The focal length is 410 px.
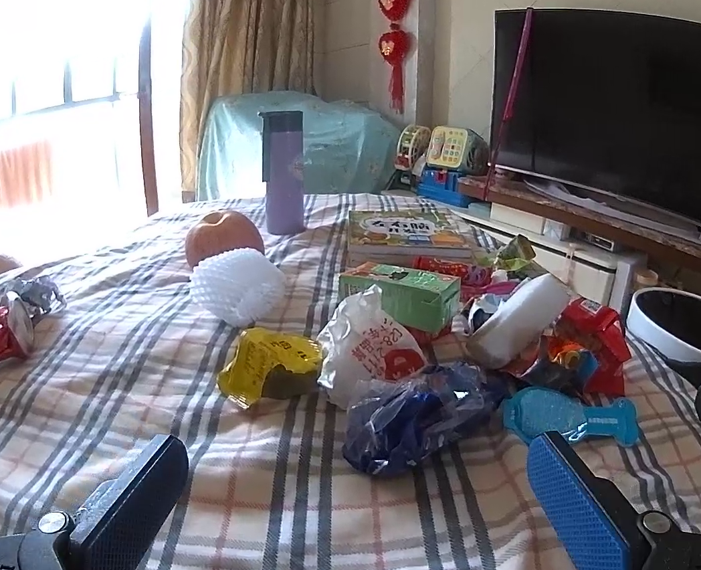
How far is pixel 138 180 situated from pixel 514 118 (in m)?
2.247

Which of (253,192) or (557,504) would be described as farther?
(253,192)

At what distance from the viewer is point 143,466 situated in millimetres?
83

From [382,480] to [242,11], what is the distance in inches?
109.72

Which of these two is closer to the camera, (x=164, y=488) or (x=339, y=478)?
(x=164, y=488)

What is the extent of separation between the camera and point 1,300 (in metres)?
0.302

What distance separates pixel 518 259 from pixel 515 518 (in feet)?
1.198

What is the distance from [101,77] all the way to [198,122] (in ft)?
5.782

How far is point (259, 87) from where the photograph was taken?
2.485 m

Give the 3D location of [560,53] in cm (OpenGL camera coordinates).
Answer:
(79.2, 90.7, -125.3)

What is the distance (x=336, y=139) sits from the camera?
1.948 meters

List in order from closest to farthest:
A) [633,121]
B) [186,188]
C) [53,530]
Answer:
[53,530], [633,121], [186,188]

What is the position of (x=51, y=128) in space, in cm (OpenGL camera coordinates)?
(-260.9, 143.6, -272.8)

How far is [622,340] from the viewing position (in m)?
0.252

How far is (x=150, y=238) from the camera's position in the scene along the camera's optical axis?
61.5 cm

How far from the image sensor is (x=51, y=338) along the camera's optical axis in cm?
31.9

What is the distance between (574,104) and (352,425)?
1.568 metres

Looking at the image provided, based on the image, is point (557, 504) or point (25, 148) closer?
point (557, 504)

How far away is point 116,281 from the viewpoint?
0.447 metres

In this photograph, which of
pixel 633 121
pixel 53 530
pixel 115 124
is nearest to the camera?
pixel 53 530

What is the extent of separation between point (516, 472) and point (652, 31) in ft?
5.069

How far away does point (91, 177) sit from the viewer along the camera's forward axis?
297.6 cm

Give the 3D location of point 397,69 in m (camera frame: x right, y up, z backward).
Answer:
(0.250, 1.176, -2.018)
